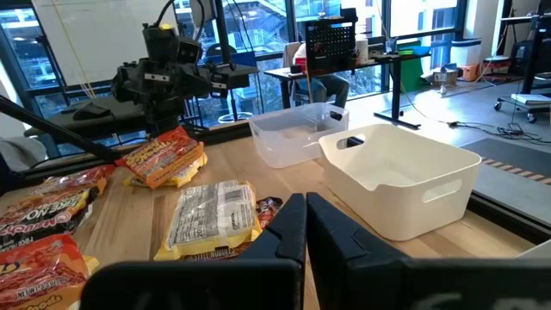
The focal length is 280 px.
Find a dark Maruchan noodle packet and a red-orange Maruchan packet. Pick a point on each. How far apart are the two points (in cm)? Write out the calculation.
Dark Maruchan noodle packet: at (50, 214), depth ≈ 43.0 cm
Red-orange Maruchan packet: at (164, 156), depth ≈ 53.8 cm
Gap across the image ≈ 16.1 cm
Depth gap = 53.8 − 43.0 = 10.8 cm
Straight-line distance = √(gap across the image² + depth gap²) = √(16.1² + 10.8²) = 19.4 cm
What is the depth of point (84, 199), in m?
0.473
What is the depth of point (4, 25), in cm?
276.1
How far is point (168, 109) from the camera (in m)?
0.644
